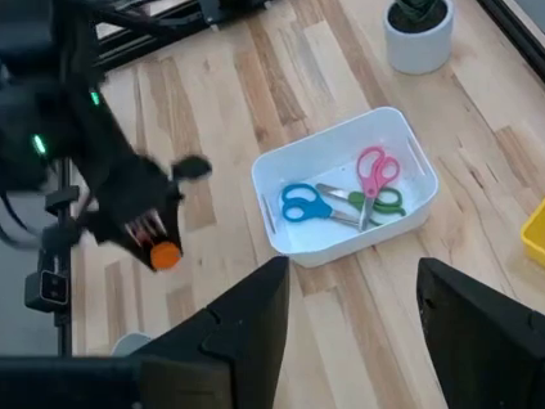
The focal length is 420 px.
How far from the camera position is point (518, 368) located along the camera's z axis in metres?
0.058

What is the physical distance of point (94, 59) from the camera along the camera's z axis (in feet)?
1.312

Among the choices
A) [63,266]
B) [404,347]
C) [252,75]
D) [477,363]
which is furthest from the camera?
[252,75]

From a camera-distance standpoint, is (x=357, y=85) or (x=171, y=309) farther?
(x=357, y=85)

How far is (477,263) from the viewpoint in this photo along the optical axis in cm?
46.3

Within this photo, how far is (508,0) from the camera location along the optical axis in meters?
0.598

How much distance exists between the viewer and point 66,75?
37.7cm

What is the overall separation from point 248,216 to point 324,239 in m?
0.117

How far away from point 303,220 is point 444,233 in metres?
0.178

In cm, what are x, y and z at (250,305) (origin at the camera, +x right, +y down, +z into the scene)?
(-0.4, 1.8, 7.7)

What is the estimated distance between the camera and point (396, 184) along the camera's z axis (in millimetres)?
531

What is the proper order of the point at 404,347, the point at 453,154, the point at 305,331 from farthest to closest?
1. the point at 453,154
2. the point at 305,331
3. the point at 404,347

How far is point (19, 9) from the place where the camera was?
0.378 metres

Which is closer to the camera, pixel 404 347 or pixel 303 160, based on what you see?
pixel 404 347

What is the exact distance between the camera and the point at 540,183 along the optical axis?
47.7cm

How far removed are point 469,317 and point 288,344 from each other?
0.444 m

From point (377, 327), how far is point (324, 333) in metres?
0.062

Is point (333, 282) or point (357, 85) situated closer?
point (333, 282)

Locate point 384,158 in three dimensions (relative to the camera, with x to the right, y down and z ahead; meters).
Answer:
(0.150, -0.061, 0.543)

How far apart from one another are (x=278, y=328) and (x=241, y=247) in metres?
0.482

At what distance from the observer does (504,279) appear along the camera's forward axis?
0.445 m

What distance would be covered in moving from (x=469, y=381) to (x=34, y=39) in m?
0.419

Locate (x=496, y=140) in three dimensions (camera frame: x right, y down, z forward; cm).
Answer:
(29.5, -8.4, 51.9)
